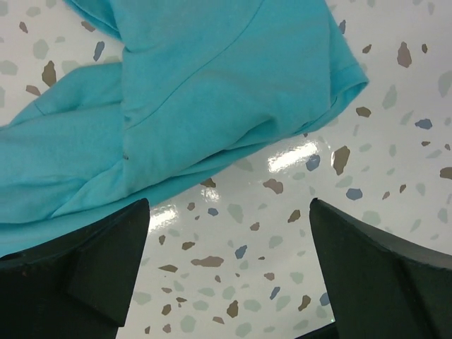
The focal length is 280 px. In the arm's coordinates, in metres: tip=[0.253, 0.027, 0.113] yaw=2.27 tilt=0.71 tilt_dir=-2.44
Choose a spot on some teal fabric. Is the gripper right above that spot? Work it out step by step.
Teal fabric: pixel (217, 80)
Where the gripper would land: (230, 175)
Error right in the picture ≈ -0.010 m
Error up in the picture ≈ 0.075 m
Picture right, in the arm's axes = (cos(yaw), sin(yaw)) = (cos(2.27), sin(2.27)) = (-0.644, 0.765)
Picture up, in the arm's axes = (-sin(yaw), cos(yaw)) = (-0.765, -0.644)
Move = error right × picture right + error up × picture up = -0.010 × (-0.644, 0.765) + 0.075 × (-0.765, -0.644) = (-0.051, -0.056) m
Target = tip + move = (0.253, 0.027) + (-0.051, -0.056) = (0.202, -0.029) m
Distance to move = √((-0.051)² + (-0.056)²) = 0.076 m
Lined up (within 0.02 m)? 0.076 ≥ 0.02, so no
